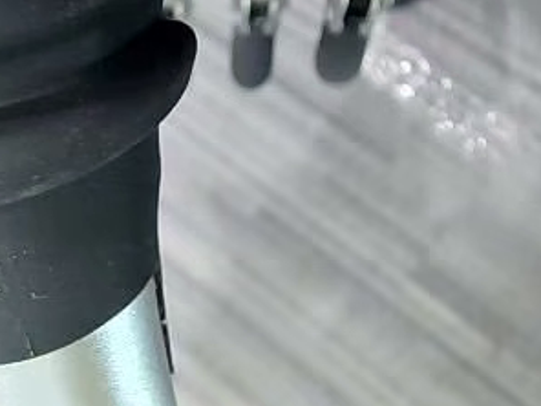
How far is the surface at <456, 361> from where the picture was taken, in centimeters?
64.7 centimeters.
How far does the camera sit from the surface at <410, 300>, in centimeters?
63.6 centimeters.
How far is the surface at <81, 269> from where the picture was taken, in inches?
2.7 inches.
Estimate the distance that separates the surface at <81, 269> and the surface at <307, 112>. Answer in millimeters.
539 millimeters.
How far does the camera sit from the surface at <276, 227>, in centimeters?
63.6 centimeters.
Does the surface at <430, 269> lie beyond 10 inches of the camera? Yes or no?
Yes.
